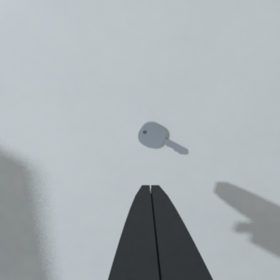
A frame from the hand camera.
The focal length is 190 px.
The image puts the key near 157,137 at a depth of 7 in.
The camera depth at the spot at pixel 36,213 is 9 in.
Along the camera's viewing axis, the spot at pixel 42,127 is 7 in out.
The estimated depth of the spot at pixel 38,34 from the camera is 6 in.
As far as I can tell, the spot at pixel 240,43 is 6 in from the camera.
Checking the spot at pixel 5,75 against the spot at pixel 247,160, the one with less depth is the spot at pixel 5,75.
